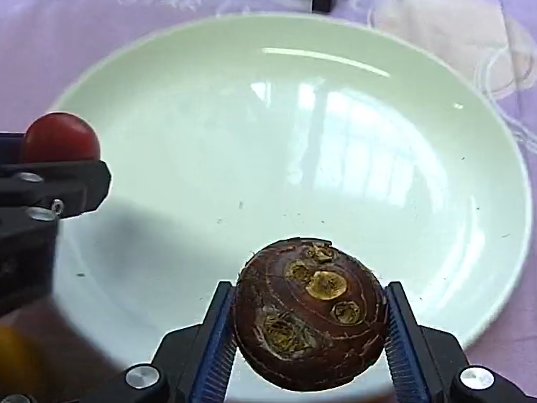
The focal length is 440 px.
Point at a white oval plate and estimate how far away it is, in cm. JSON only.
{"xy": [246, 132], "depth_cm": 25.4}
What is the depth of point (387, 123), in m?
0.264
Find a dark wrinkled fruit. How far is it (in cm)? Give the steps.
Location: (310, 314)
Edge pixels: (231, 314), (387, 314)
Span in the image = 387 - 231 = 156 px
Physical span ≈ 3.8 cm
Distance from the camera = focal length * physical span / span in the image = 440 * 3.8 / 156 = 10.7 cm
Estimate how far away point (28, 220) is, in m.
0.076
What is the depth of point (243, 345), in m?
0.100
